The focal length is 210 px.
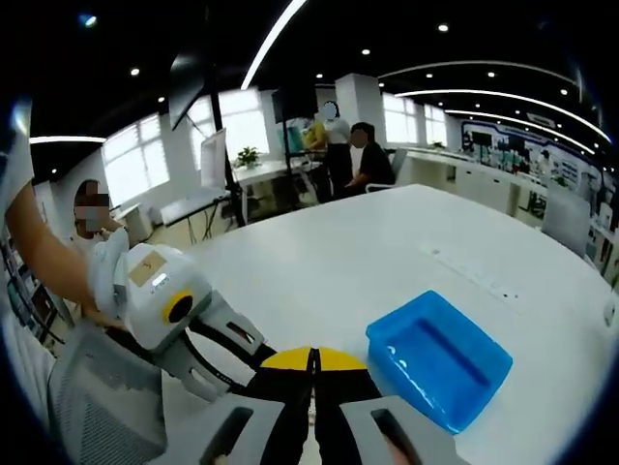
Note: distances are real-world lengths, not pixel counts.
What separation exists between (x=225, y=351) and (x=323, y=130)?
2614 mm

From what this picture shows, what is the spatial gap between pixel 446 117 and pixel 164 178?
7.983 meters

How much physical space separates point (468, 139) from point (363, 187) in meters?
4.490

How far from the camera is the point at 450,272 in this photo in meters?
0.349

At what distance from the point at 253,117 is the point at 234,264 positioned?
4.206m

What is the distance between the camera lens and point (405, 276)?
0.365 m

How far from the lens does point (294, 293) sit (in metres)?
0.366

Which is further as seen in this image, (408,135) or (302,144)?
(408,135)

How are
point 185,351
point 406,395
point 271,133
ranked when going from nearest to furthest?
point 185,351 < point 406,395 < point 271,133

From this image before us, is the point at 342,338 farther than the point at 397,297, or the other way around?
the point at 397,297

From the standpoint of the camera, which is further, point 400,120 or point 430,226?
point 400,120

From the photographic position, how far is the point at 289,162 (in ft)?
5.566

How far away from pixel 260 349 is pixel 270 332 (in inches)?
5.73

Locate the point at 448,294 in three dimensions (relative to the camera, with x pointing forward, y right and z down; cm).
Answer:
(30.2, 24.4, 8.1)

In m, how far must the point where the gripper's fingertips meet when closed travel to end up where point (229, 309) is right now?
0.082

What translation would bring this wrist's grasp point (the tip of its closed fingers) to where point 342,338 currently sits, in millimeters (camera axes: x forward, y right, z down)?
(142, 39, 65)

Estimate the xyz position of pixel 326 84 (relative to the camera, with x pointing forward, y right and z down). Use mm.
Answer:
(3570, 329, -3737)

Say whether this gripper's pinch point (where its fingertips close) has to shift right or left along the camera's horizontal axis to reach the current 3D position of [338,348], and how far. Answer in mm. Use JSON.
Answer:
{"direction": "right", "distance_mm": 31}

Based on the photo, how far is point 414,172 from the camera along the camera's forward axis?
2.701 meters

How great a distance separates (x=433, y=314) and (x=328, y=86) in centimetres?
510.5

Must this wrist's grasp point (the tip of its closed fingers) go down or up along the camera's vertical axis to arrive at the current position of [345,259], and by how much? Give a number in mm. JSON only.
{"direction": "up", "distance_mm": 39}

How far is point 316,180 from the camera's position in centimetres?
236.6

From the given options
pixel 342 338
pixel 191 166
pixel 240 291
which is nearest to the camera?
pixel 342 338

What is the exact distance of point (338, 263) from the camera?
0.433 m

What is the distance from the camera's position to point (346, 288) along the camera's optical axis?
0.361 meters

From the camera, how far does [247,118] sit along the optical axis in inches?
135.76

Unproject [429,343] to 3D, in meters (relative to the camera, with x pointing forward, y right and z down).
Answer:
(0.227, 0.163, 0.131)
